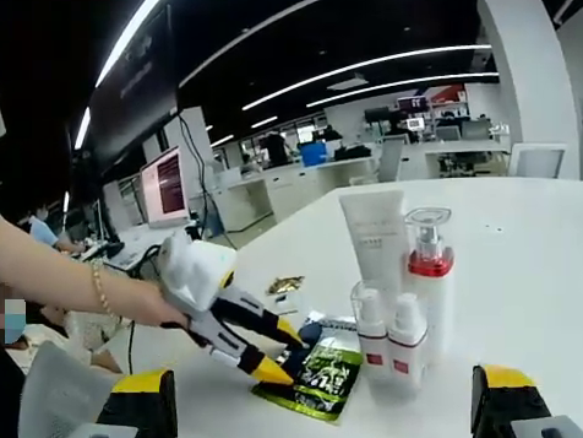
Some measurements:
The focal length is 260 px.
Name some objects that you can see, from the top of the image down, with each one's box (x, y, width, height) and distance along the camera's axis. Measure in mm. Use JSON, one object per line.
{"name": "computer monitor", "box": [397, 96, 33, 18], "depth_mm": 4208}
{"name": "computer monitor", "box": [365, 107, 28, 17], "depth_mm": 4785}
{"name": "office chair", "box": [462, 119, 29, 21], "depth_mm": 3039}
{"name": "office chair", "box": [435, 125, 27, 16], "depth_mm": 3326}
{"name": "office chair", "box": [349, 135, 58, 51], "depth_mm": 2075}
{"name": "blue box", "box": [300, 142, 27, 24], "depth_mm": 2833}
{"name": "computer monitor", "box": [141, 147, 49, 80], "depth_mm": 725}
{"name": "white squeeze tube", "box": [339, 190, 69, 120], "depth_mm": 228}
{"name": "small white bottle", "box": [356, 287, 33, 97], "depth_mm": 210}
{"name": "small white bottle", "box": [387, 293, 40, 101], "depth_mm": 190}

